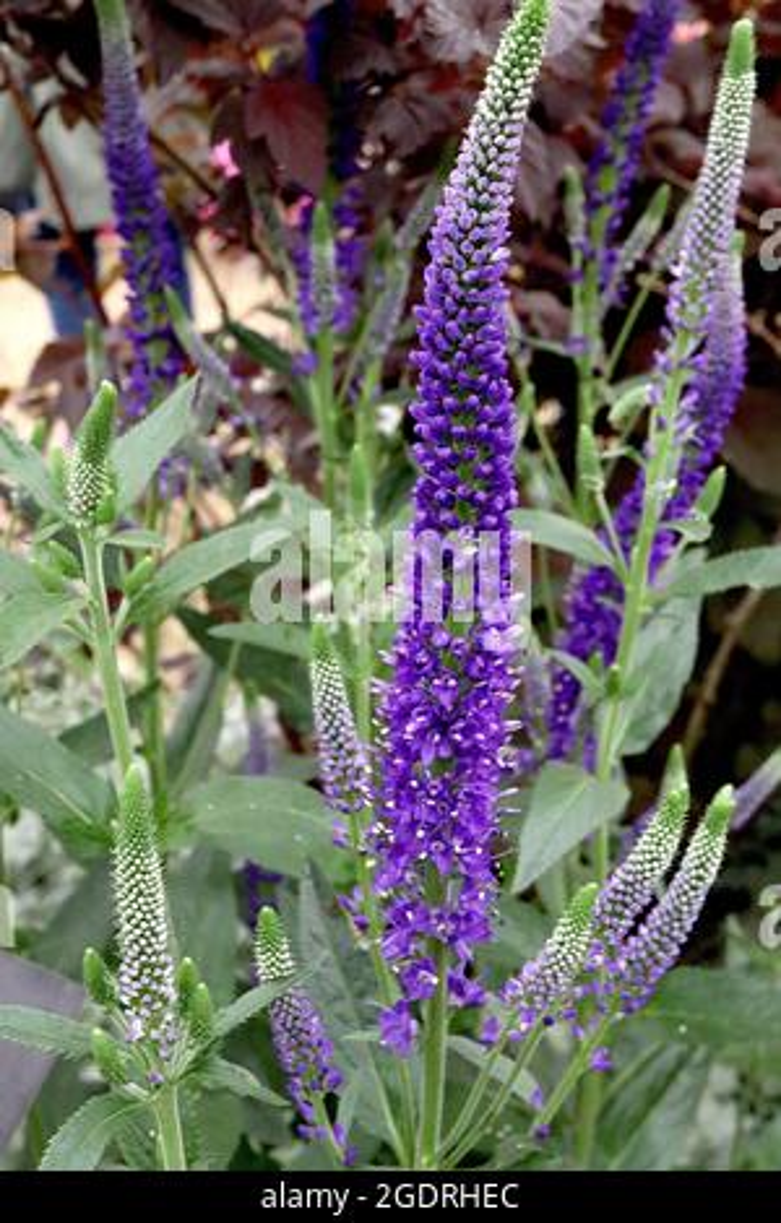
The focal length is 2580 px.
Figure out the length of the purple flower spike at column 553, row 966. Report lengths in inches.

1.8 in

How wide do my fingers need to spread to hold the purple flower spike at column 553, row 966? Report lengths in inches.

0.5 in

